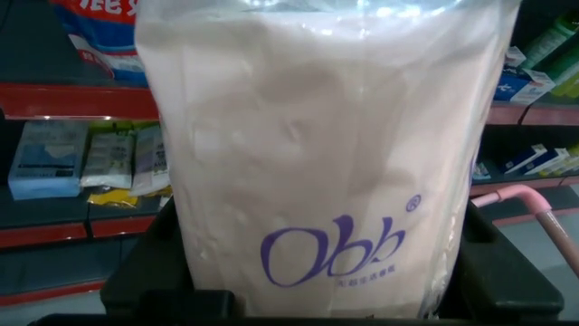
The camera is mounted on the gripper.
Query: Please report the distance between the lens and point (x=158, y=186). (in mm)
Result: 671 millimetres.
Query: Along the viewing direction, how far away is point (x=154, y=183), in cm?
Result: 66.8 centimetres.
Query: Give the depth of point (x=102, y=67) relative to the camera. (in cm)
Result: 35.3 centimetres.
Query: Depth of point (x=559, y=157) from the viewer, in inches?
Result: 40.2 inches.
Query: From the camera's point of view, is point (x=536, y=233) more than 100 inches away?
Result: No.
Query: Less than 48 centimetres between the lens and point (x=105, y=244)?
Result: No.
